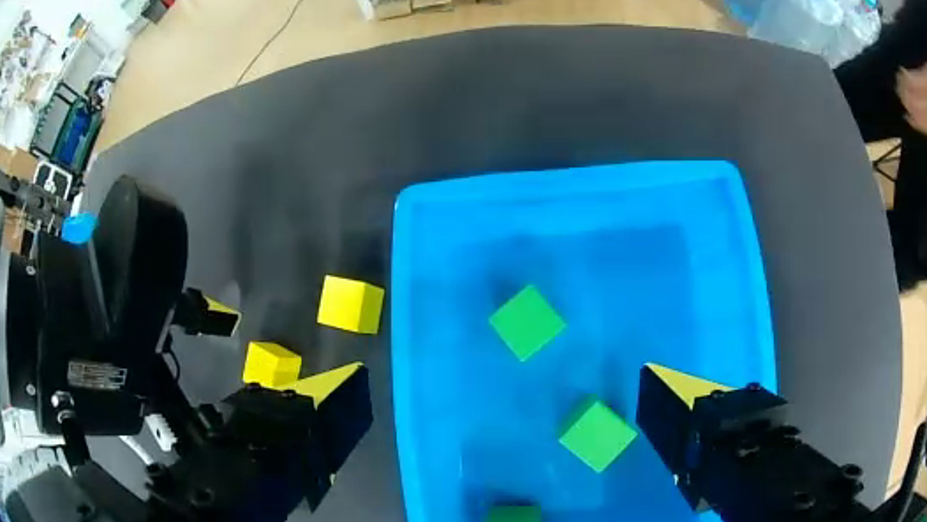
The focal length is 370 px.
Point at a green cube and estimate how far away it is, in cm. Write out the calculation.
Location: (527, 321)
Endpoints: (508, 300), (545, 345)
Apparent size = √((545 − 508)² + (345 − 300)²) = 58 px
Actual size ≈ 2.9 cm
Distance from the camera = focal length × actual size ÷ apparent size = 370 × 2.9 ÷ 58 = 18.5 cm
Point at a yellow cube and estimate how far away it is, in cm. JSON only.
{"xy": [351, 305], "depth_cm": 20.1}
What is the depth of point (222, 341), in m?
0.233
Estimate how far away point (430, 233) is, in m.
0.192
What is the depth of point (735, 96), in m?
0.250
